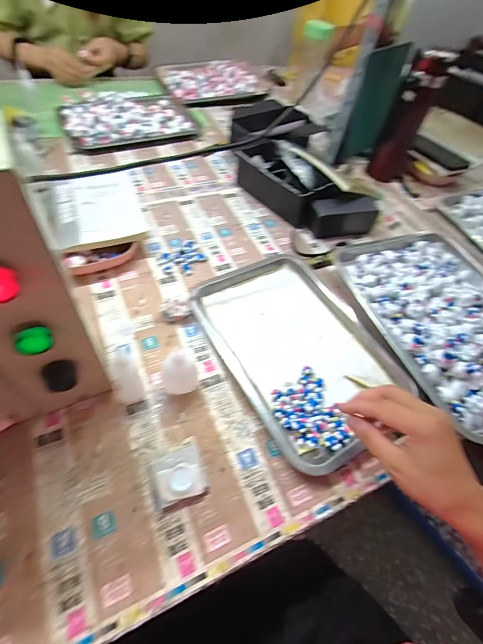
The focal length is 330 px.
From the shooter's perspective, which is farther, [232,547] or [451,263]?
[451,263]

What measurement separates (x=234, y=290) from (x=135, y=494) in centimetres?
30.4

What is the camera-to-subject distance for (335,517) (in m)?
0.950

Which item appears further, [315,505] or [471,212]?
[471,212]

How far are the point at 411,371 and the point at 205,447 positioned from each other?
0.278 m

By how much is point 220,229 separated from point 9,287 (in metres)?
0.437

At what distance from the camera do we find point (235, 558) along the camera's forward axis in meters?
0.311

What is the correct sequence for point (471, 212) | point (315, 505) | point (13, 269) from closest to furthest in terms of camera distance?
1. point (13, 269)
2. point (315, 505)
3. point (471, 212)

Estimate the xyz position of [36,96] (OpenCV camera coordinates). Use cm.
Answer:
(-51.1, -56.1, 81.2)

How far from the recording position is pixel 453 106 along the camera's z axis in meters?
1.061

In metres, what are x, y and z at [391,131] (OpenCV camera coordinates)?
(0.310, -0.392, 0.671)

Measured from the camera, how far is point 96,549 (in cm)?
30.5

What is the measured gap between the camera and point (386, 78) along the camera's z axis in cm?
68.5

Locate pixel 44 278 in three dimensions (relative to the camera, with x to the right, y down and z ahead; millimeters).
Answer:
(-144, -32, 239)

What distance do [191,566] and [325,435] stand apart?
192 mm

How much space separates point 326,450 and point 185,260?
0.359 meters

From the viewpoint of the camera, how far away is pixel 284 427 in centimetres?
38.2

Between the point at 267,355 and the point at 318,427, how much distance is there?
0.120 metres

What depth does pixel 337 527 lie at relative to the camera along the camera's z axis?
37.13 inches

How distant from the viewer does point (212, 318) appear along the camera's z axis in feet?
1.558

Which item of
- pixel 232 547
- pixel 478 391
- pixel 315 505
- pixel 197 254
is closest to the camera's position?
pixel 232 547

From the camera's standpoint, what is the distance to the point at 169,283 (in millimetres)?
518

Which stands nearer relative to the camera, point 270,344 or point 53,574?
point 53,574
